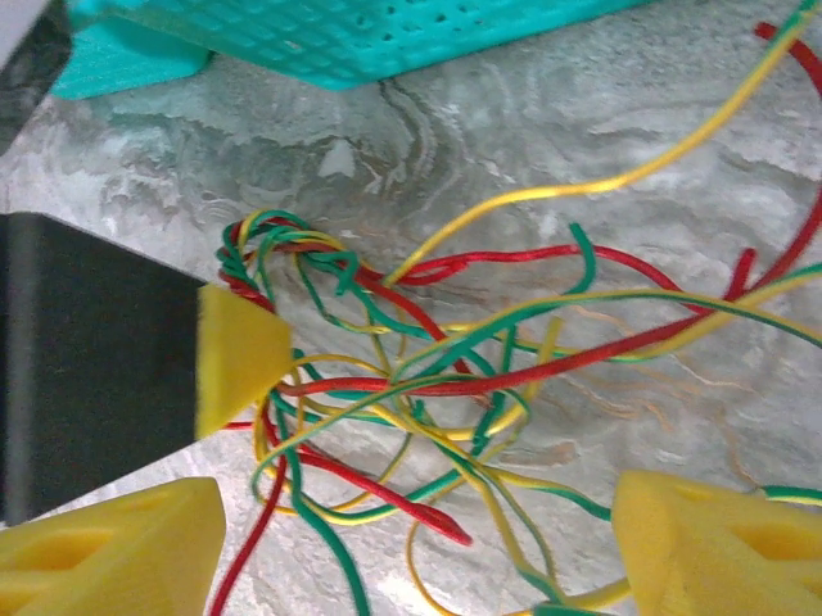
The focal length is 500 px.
Prompt: Move the jaws to point at the teal basket at column 329, row 44: how far each way? Use millimeters.
Response: left by 30 mm and up by 81 mm

Prompt: Along the approach vector, what's the offset from the TCP to the teal basket at column 329, row 44? Use millimeters.
Response: 132 mm

